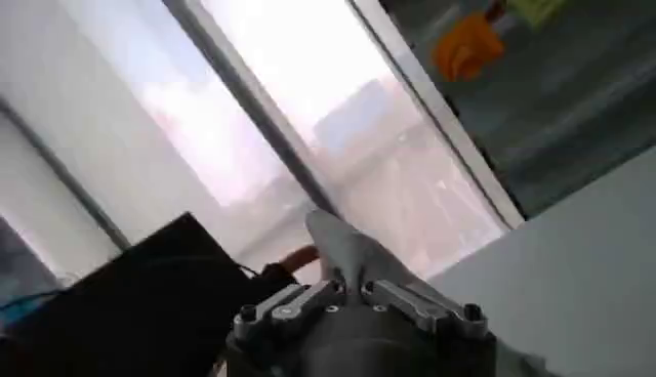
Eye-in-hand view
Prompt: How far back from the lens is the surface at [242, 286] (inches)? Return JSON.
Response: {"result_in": 34.9}

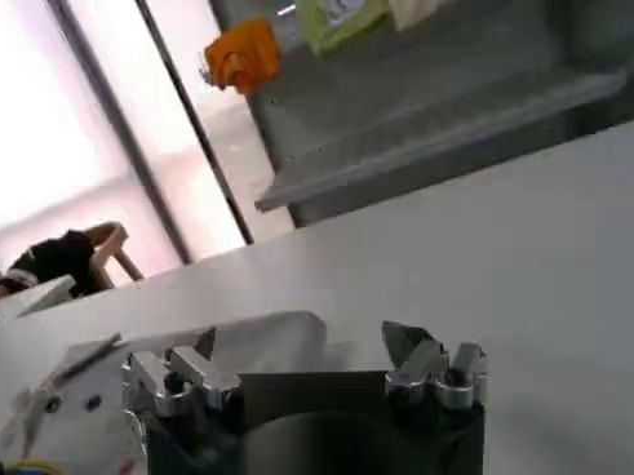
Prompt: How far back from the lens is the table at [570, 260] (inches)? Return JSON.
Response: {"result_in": 12.7}

